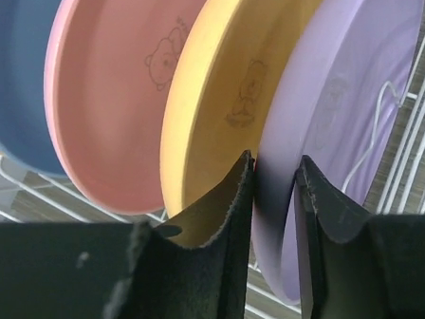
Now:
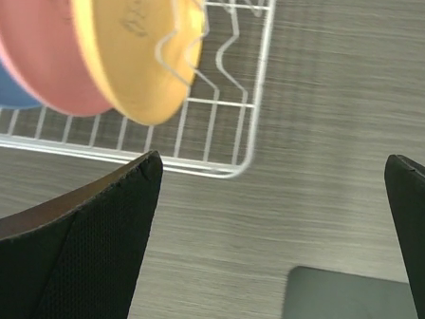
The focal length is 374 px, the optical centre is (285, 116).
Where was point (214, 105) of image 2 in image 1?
hidden
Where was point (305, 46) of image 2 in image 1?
out of view
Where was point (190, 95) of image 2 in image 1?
hidden
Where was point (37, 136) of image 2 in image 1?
hidden
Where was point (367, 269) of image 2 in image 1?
out of view
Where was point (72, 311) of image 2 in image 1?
on the gripper
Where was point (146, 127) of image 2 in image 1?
hidden
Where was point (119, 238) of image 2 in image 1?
on the gripper
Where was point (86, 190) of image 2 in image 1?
on the gripper
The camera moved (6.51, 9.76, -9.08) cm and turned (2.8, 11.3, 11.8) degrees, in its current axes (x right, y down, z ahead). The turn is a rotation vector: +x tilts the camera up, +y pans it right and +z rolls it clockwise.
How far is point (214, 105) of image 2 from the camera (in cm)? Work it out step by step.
Match in image 1: hidden, so can't triangulate
Depth ~ 39.5 cm
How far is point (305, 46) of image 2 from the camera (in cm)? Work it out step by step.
Match in image 1: out of view, so can't triangulate
Depth ~ 41.1 cm
